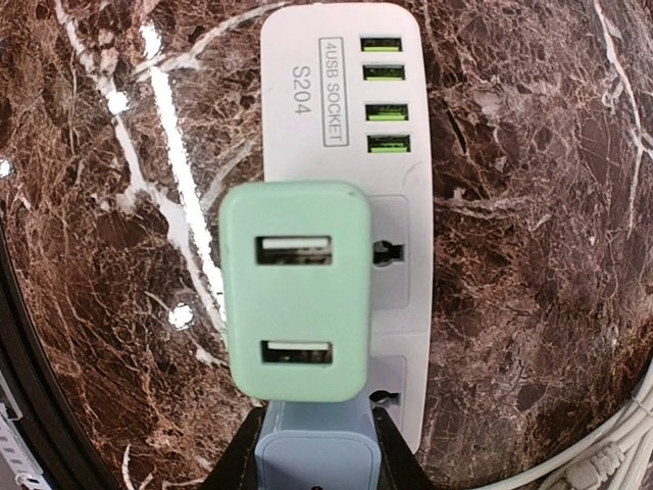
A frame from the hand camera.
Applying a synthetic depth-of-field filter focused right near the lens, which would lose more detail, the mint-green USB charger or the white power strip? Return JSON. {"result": "the white power strip"}
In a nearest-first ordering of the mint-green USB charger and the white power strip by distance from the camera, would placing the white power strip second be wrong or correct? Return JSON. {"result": "correct"}
